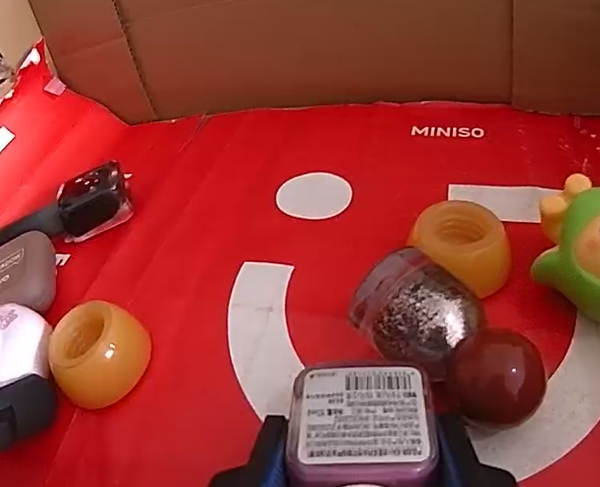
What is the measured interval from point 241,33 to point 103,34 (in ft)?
0.301

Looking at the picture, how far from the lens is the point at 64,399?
155 mm

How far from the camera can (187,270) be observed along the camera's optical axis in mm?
190

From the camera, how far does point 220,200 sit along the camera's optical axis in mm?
220

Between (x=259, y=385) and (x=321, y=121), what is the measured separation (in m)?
0.154

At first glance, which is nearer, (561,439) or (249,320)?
(561,439)

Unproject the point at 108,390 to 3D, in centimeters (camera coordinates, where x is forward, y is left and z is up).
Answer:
(14.4, 6.2, -4.5)

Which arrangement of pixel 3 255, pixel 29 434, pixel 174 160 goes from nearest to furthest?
pixel 29 434 < pixel 3 255 < pixel 174 160

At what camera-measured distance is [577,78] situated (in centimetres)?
20.4

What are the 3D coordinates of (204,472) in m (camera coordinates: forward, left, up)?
(0.128, 0.029, -0.064)

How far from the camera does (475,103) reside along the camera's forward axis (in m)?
0.236

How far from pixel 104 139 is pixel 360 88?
0.160m

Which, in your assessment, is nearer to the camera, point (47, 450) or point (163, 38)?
point (47, 450)

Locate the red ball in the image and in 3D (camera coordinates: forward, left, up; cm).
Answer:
(500, 378), at (10.9, -4.8, -3.2)

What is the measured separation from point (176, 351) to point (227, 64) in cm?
17.0

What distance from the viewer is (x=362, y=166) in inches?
8.60

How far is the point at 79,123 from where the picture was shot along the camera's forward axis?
28.5cm

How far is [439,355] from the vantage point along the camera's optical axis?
0.120m
